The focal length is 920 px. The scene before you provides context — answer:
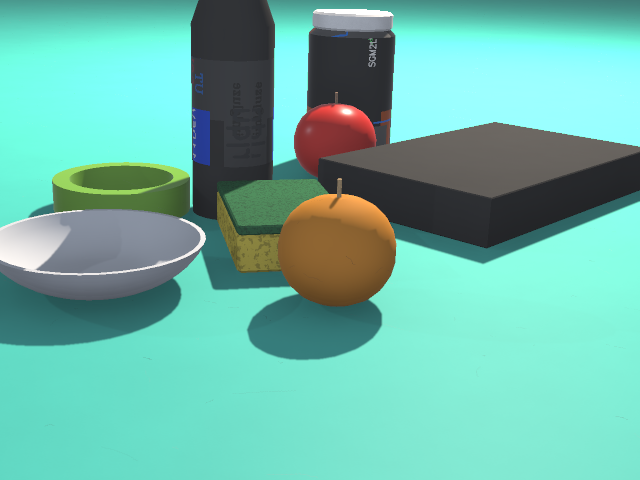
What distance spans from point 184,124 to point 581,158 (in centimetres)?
45.9

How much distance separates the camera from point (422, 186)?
0.66 m

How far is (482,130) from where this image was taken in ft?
2.79

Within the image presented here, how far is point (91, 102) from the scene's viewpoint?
114.1 centimetres

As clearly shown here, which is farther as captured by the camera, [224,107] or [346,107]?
[346,107]

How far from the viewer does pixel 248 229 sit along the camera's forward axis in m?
0.56

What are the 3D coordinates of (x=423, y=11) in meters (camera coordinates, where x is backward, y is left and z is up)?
(-3.007, -0.337, 0.743)

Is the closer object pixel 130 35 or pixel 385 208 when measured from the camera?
pixel 385 208

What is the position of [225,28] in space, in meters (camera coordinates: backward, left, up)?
(-0.632, 0.065, 0.145)

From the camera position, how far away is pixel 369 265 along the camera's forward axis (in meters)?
0.49

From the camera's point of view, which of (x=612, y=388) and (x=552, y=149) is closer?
(x=612, y=388)

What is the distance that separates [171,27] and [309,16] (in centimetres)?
58.7

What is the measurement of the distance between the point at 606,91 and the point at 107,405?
3.737 feet

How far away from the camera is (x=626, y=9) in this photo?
3.49 m

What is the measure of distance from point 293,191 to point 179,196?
0.09 m

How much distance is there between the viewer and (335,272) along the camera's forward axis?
0.49 metres

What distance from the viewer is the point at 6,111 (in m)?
1.06

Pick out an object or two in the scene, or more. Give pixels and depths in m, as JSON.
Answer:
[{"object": "bowl", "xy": [97, 252], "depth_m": 0.578}]
